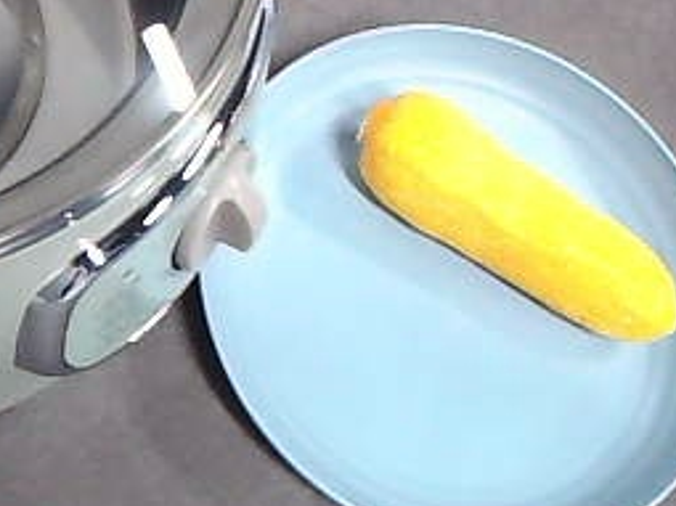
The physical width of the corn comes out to 39mm.
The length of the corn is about 130mm.
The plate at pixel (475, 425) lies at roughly 415mm from the camera.
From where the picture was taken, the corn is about 410mm away.
